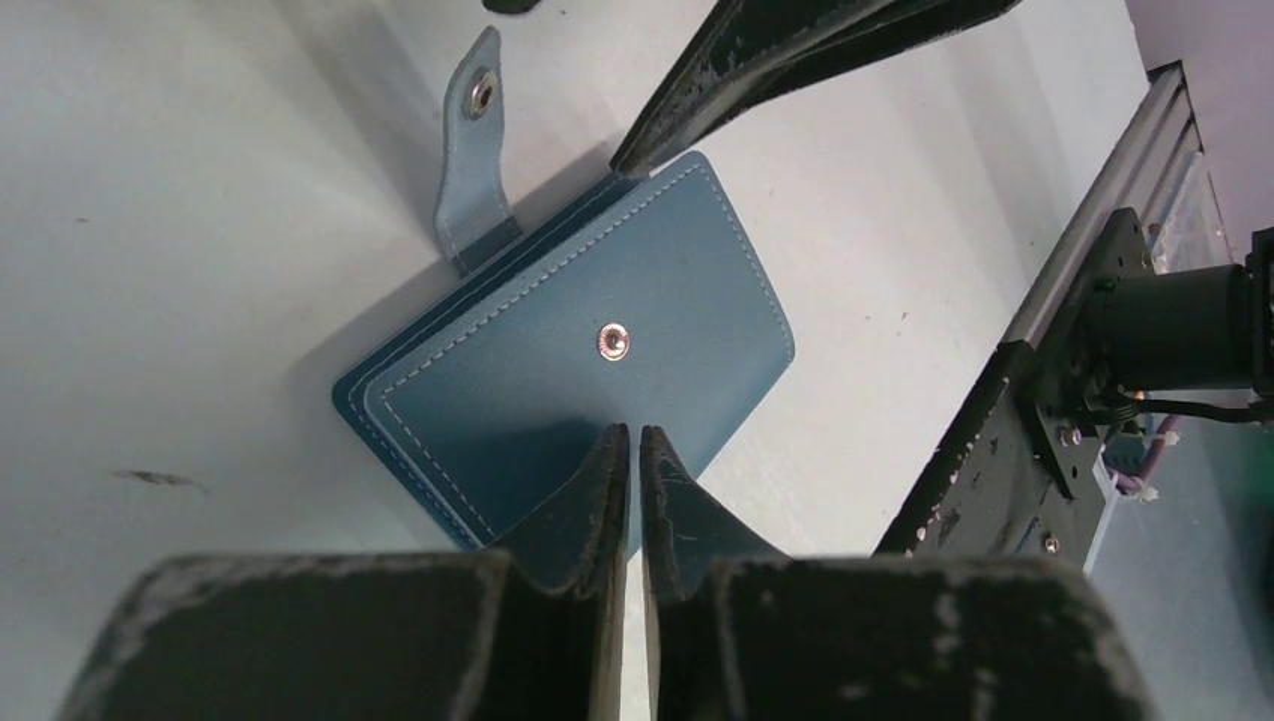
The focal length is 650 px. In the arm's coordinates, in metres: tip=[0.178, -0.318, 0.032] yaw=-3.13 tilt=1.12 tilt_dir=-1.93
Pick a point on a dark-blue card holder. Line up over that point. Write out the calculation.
Dark-blue card holder: at (480, 401)
Where the gripper would land: (577, 440)
Error right in the image ~ -0.036 m
Error up in the image ~ 0.007 m
Image right, in the arm's axes = (cos(yaw), sin(yaw)) = (cos(-3.13), sin(-3.13)) = (-1.000, -0.012)
Image up, in the arm's axes = (-sin(yaw), cos(yaw)) = (0.012, -1.000)
Move = error right * image right + error up * image up = -0.036 * (-1.000, -0.012) + 0.007 * (0.012, -1.000) = (0.036, -0.007) m
New position = tip + move = (0.178, -0.318) + (0.036, -0.007) = (0.214, -0.325) m
Length of the move = sqrt(0.036**2 + (-0.007)**2) = 0.037 m
Already lined up (within 0.02 m)? 0.037 >= 0.02, so no
